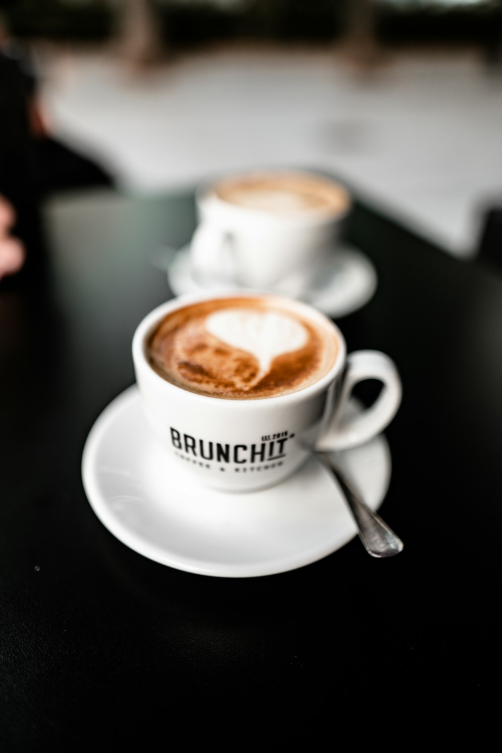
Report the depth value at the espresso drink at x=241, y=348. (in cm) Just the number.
37.8
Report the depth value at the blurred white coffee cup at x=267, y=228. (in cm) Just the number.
51.4
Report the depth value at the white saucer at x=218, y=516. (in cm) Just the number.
34.7
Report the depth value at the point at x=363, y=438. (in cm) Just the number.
37.3
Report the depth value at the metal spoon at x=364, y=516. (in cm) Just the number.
33.7
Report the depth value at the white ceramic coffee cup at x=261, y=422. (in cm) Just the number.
32.8
